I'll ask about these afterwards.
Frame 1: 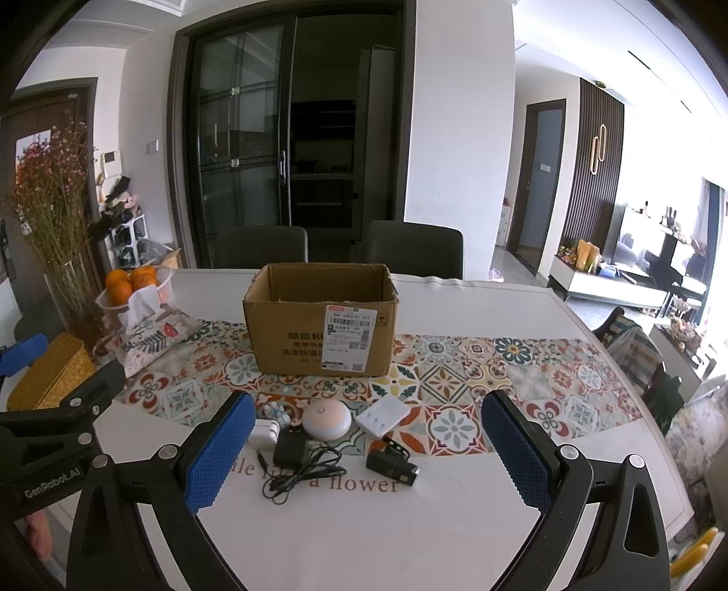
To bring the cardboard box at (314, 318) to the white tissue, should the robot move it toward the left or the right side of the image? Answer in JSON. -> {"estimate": "left"}
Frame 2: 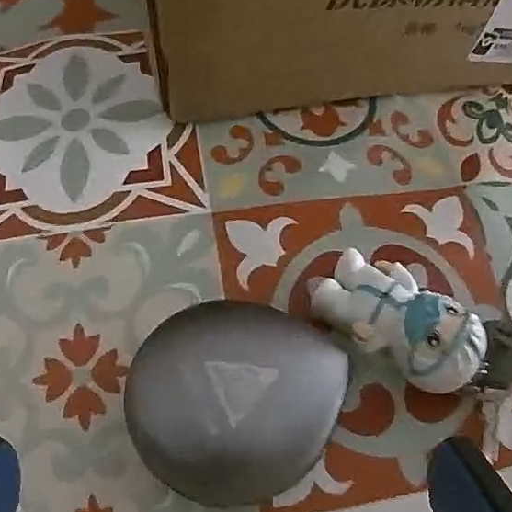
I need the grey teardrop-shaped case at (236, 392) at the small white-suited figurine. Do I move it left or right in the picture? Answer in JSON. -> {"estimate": "right"}
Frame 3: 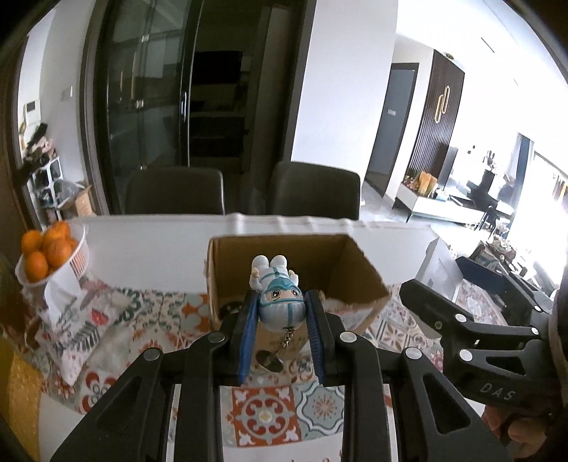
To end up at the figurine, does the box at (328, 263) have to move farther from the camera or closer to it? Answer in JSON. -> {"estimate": "closer"}
